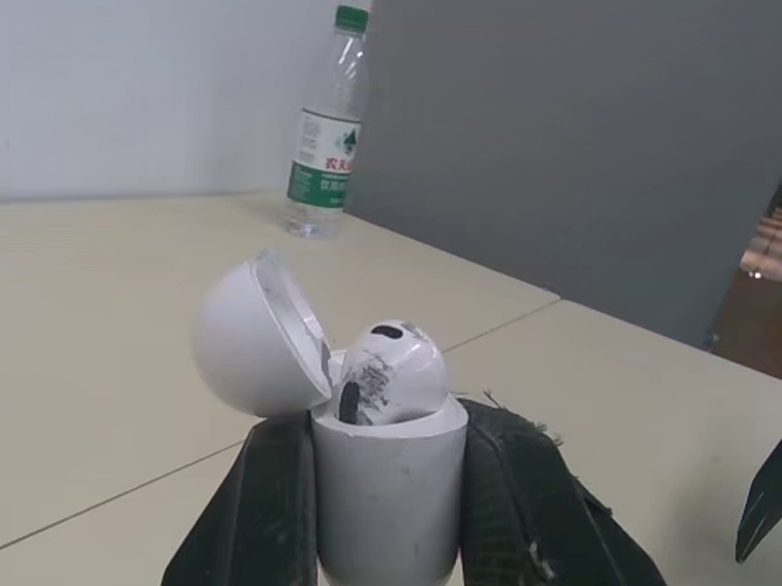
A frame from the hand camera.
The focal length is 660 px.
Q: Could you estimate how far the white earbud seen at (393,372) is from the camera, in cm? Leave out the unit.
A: 8.2
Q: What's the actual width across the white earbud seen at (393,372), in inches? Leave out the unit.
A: 0.5
